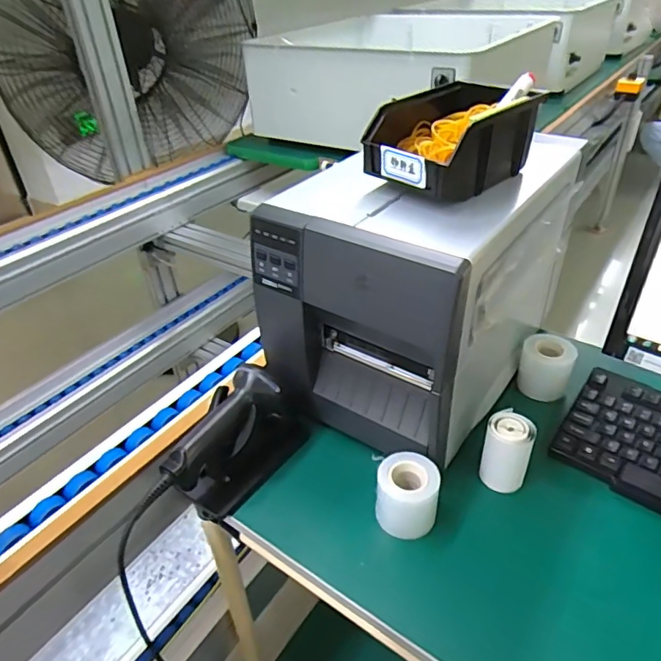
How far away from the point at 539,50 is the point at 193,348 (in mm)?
1222

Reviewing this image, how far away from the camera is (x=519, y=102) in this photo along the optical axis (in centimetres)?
50.5

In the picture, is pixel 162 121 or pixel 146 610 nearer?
pixel 146 610

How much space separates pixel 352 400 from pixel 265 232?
20.4cm

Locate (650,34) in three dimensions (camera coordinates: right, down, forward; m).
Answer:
(1.388, -1.283, 2.264)

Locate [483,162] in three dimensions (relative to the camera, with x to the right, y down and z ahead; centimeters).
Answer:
(14.5, -16.0, 49.6)

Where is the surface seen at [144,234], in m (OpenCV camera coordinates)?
(-0.427, -0.221, 1.199)

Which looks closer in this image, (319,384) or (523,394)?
(319,384)

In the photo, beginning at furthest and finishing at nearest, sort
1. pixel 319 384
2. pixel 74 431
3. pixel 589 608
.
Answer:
1. pixel 74 431
2. pixel 319 384
3. pixel 589 608

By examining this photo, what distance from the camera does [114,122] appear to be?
1191 millimetres

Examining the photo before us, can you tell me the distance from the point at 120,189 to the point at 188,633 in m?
0.937

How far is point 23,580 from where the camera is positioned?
17.67 inches

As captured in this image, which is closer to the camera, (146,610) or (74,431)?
(146,610)

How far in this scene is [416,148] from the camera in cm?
52.2

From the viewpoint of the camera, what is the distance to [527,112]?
51.3 cm

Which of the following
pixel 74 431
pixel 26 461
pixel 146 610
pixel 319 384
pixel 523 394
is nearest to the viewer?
pixel 319 384

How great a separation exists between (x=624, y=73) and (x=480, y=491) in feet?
6.047

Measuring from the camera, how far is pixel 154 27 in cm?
148.9

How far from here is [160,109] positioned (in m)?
1.604

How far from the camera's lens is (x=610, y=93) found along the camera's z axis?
1.791 meters

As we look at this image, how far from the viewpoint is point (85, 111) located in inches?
56.49

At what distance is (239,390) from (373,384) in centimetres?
14.4

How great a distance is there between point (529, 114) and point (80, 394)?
1086mm
